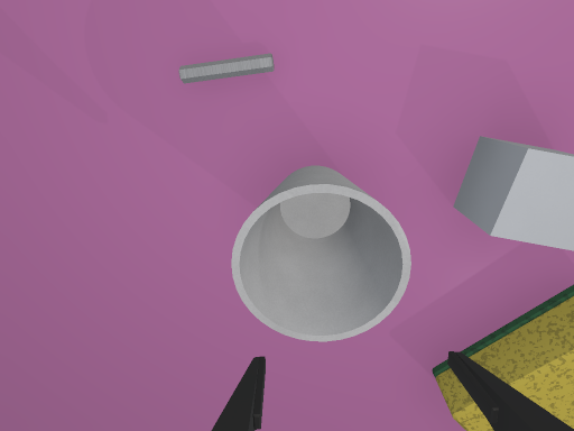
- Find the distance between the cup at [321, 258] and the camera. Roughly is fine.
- 18 cm
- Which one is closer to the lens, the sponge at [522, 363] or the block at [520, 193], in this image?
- The block
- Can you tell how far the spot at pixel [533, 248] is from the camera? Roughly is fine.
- 19 cm
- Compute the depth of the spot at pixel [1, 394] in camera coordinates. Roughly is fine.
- 26 cm
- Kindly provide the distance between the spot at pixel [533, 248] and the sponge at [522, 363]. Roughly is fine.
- 7 cm
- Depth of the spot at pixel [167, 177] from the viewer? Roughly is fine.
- 19 cm
